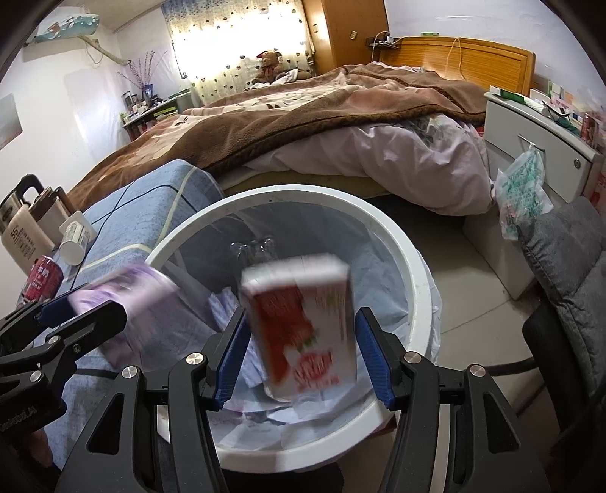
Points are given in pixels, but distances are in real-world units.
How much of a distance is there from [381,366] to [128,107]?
9.978 ft

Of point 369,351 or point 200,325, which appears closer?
point 369,351

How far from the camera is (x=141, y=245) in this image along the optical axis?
23.0cm

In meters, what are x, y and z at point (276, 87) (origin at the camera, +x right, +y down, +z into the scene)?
(-0.188, -1.285, 1.439)

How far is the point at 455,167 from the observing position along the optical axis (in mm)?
522

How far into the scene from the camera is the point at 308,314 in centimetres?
9.2

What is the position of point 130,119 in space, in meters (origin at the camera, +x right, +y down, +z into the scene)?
(-1.822, -1.455, 1.669)

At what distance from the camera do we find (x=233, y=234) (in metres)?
0.247

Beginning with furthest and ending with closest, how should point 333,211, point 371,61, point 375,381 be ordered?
1. point 371,61
2. point 333,211
3. point 375,381

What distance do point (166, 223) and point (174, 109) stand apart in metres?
2.370

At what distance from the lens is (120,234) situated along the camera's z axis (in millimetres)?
254

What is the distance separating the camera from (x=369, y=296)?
0.196m

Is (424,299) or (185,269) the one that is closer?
(424,299)

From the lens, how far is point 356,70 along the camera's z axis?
3.932 ft

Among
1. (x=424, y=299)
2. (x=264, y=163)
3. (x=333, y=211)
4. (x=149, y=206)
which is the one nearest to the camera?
(x=424, y=299)

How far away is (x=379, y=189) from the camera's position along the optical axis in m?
0.616

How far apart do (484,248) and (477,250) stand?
45mm

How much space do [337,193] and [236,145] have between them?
0.423 m

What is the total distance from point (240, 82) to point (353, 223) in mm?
2692

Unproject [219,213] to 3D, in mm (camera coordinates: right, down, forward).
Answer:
(-86, -44, 233)

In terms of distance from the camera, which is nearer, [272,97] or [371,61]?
[272,97]

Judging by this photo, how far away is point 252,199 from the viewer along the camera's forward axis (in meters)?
0.236

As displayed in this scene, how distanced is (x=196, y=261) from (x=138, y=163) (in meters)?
0.819
